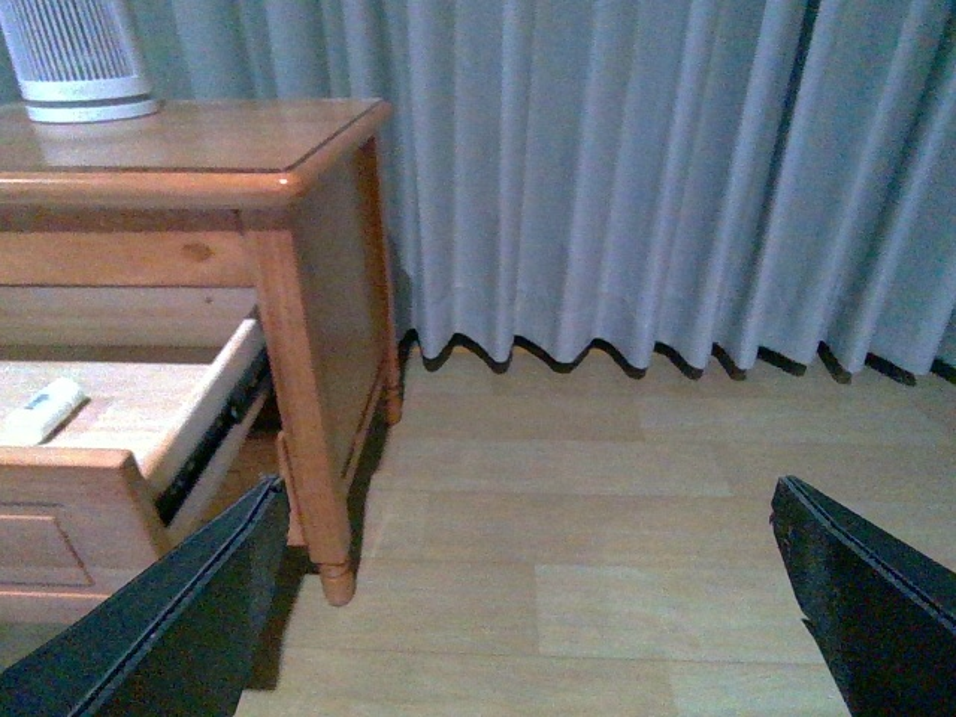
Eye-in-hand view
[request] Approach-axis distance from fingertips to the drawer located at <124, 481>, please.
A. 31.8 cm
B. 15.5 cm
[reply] B.
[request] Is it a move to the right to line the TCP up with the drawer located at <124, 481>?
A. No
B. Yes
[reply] A.
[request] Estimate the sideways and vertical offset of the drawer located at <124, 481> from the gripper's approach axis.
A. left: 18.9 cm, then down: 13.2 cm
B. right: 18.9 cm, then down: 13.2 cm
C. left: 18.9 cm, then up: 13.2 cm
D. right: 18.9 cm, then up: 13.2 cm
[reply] A.
